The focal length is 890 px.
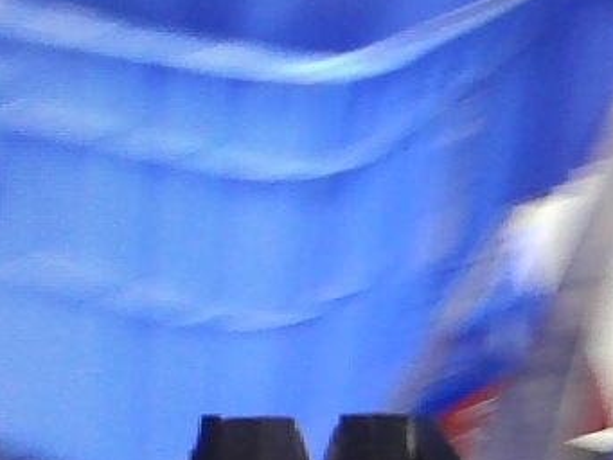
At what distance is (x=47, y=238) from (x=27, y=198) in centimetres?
1.3

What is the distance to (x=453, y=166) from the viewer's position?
406 millimetres

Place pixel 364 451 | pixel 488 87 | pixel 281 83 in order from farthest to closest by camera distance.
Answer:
1. pixel 488 87
2. pixel 281 83
3. pixel 364 451

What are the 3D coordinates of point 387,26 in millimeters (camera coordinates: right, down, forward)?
(57, -145, 640)

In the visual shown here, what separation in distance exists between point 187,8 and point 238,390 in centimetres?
47.7

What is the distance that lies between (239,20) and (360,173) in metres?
0.434

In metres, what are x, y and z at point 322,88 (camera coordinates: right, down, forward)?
(0.004, -0.037, 0.236)

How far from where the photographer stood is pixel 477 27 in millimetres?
377

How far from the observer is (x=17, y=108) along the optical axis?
0.259 meters

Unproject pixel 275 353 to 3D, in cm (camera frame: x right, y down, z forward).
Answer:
(-0.9, 3.7, 26.9)

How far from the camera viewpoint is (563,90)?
0.618 meters

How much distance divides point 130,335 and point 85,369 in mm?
25

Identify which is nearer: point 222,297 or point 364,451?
point 364,451

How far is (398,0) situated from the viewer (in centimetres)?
63.4

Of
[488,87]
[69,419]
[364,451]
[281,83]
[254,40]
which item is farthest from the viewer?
[254,40]

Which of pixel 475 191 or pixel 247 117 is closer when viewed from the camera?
pixel 247 117

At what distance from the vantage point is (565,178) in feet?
2.089

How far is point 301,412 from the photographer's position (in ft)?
0.976

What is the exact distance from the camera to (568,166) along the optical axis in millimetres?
644

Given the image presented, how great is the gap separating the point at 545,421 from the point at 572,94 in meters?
0.331

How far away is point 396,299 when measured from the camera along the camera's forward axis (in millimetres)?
360

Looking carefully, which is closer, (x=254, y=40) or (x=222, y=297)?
(x=222, y=297)

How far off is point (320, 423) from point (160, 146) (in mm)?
123
